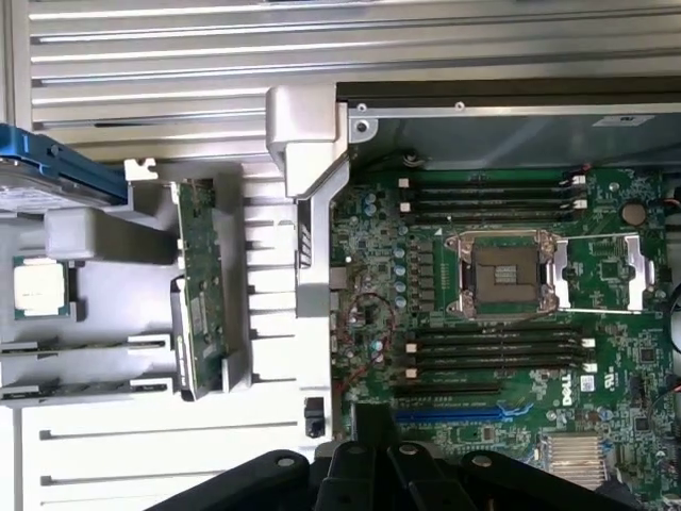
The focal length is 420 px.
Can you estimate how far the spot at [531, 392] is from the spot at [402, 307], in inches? It's about 5.2in.
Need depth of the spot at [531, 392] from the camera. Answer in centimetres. The depth is 35.6cm.
